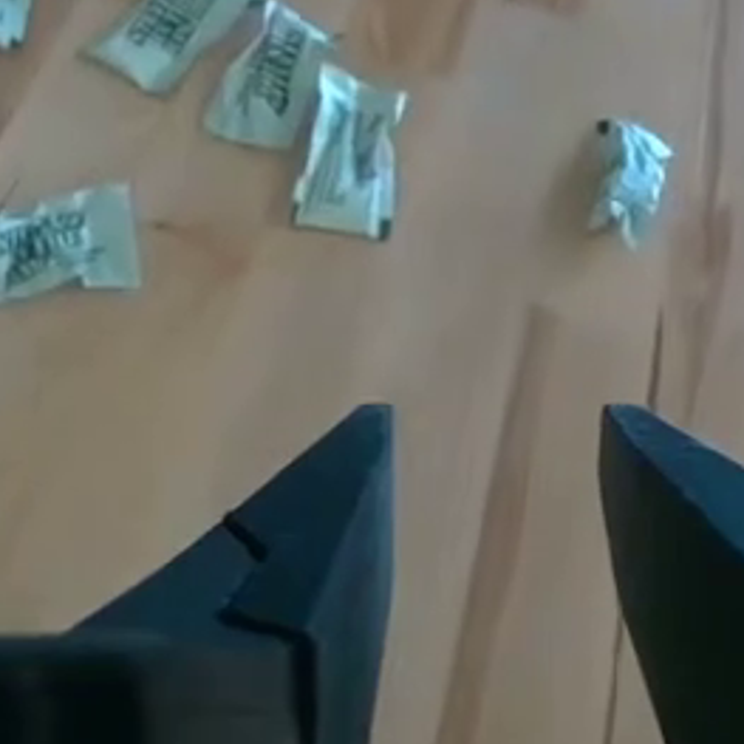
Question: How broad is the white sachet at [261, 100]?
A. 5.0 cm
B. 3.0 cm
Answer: B

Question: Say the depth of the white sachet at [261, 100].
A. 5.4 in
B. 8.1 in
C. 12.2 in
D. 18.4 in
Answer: C

